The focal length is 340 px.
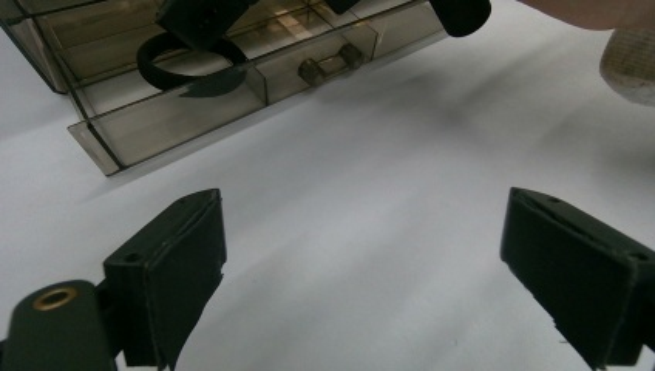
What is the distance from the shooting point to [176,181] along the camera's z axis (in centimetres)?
14.6

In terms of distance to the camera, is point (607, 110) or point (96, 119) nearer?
point (96, 119)

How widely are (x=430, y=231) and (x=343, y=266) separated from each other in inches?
1.58

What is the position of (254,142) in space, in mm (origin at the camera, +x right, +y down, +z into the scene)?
(-36, -21, 162)

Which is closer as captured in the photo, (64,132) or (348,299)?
(348,299)

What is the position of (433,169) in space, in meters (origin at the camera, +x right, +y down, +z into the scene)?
(0.050, -0.008, 0.159)

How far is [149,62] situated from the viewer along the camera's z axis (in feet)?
0.534

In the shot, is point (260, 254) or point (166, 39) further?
point (166, 39)

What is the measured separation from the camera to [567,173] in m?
0.162

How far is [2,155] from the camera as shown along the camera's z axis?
0.148 meters

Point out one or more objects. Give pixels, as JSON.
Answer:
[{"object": "brass-coloured eyelet", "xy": [54, 299]}]

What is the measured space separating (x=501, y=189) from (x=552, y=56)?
0.416ft

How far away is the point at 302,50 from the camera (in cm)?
15.9

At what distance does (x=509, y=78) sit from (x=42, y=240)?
0.247 metres

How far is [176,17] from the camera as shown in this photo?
0.146m

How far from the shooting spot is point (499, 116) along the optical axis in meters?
0.182

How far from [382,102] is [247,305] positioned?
12.3 centimetres

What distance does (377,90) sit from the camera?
189 mm
